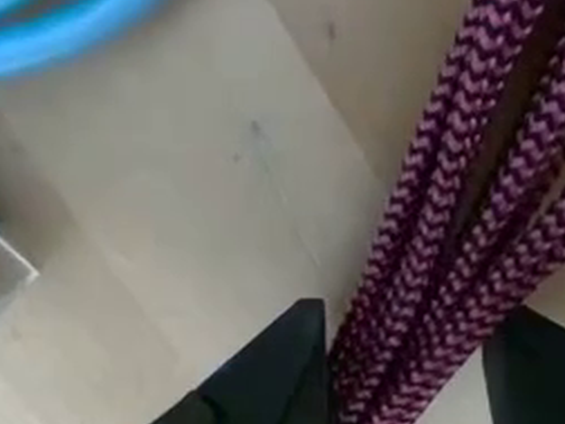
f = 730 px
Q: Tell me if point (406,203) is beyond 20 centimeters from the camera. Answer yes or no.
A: no
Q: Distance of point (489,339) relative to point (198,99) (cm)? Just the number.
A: 5.3
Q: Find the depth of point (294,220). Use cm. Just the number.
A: 10.6
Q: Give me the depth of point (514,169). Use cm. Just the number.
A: 8.9
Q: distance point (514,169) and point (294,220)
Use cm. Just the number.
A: 3.3
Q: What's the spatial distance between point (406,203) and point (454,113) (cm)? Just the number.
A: 1.4
